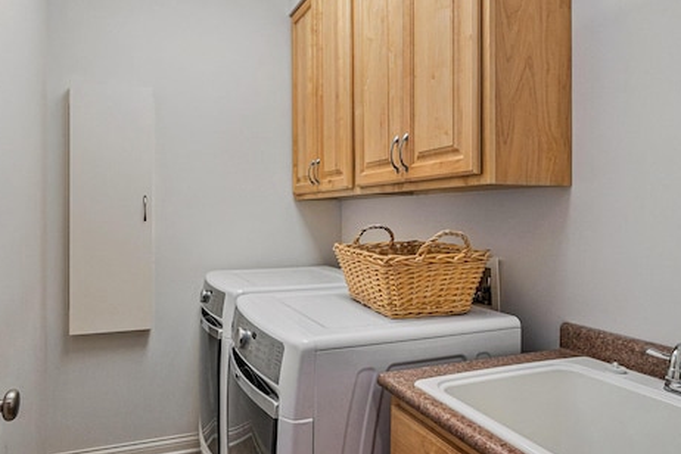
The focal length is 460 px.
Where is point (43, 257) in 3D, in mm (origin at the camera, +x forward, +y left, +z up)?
(2030, 1394, -142)

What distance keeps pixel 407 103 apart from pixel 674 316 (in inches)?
36.5

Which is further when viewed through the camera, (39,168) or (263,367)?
(39,168)

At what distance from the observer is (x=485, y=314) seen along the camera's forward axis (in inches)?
57.3

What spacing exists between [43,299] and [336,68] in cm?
174

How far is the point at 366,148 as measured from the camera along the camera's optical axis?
183cm

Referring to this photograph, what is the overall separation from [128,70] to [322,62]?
3.30ft

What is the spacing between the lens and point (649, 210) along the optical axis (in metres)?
1.21

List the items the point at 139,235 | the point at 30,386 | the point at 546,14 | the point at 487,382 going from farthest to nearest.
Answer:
the point at 139,235 → the point at 30,386 → the point at 546,14 → the point at 487,382

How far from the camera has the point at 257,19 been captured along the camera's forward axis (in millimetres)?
2580

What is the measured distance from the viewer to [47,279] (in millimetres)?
2106

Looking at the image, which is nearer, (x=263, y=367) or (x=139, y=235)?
(x=263, y=367)

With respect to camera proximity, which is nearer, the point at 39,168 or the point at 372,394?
the point at 372,394

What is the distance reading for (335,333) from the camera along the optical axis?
1185 mm

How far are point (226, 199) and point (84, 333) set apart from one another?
991mm

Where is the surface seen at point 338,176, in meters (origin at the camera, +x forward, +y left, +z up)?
(2.09, 0.02, 0.23)

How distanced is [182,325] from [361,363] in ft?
5.05

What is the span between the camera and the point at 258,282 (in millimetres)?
2021

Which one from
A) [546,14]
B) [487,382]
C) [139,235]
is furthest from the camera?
[139,235]

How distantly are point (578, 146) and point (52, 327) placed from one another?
2332 mm

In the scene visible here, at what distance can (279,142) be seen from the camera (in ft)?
8.68

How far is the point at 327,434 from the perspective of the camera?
115 cm

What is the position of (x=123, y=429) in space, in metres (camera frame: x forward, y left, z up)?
(2.28, 1.13, -1.05)
